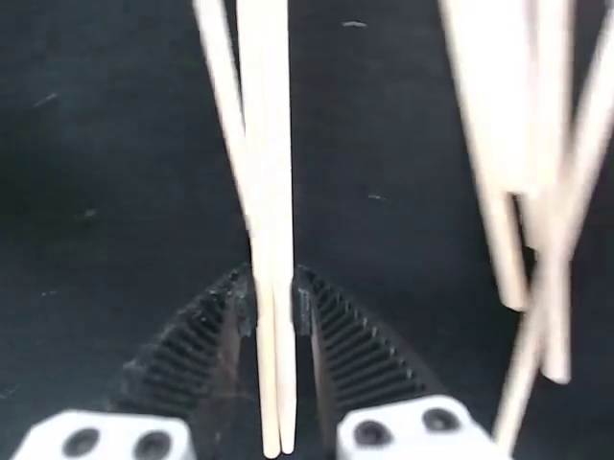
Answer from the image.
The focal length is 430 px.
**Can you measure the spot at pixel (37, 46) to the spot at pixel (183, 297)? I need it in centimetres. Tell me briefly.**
distance from the spot at pixel (37, 46) to the spot at pixel (183, 297) is roughly 8.1 cm

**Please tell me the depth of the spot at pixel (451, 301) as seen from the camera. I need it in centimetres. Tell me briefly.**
The spot at pixel (451, 301) lies at roughly 14.0 cm from the camera.

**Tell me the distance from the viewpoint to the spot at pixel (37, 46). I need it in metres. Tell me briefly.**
The spot at pixel (37, 46) has a depth from the camera of 0.117 m.

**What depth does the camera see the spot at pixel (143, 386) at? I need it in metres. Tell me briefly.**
In camera coordinates, the spot at pixel (143, 386) has a depth of 0.085 m.

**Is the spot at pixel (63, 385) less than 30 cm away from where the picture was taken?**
yes

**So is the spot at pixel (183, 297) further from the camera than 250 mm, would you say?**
no

